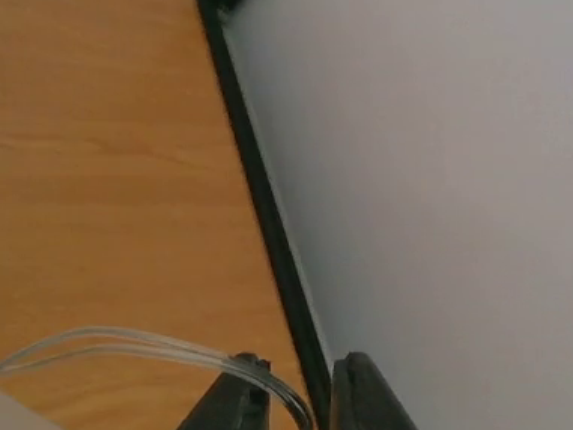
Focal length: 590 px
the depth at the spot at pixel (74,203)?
0.397 m
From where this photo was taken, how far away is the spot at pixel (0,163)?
0.379 m
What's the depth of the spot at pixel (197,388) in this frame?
0.389 m
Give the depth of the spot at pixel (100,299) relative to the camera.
0.377 m
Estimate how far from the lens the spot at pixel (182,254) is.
0.428 m
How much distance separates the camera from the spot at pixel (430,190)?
0.436 m
